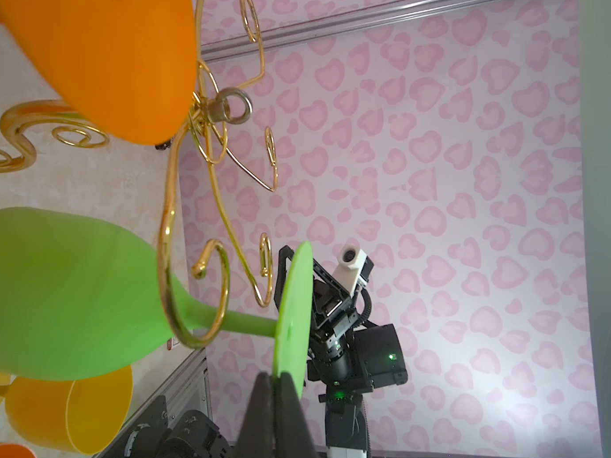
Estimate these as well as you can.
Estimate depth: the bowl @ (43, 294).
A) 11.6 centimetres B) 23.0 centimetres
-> A
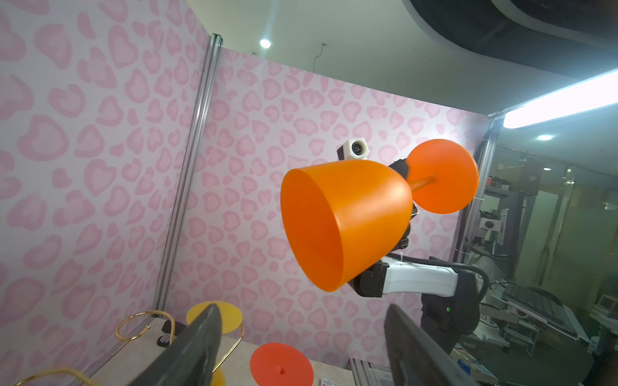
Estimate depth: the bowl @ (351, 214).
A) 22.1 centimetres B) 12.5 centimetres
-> B
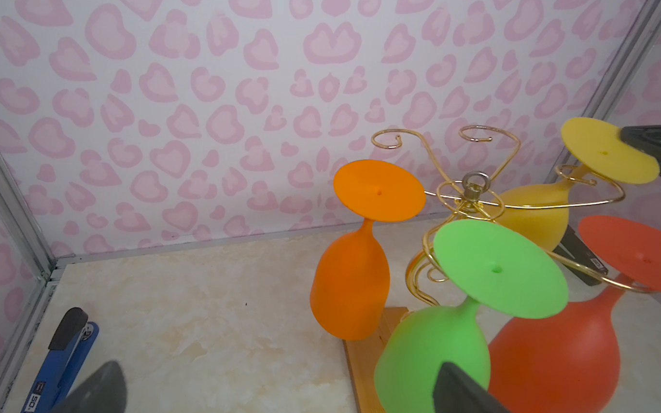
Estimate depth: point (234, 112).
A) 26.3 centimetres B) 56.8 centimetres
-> B
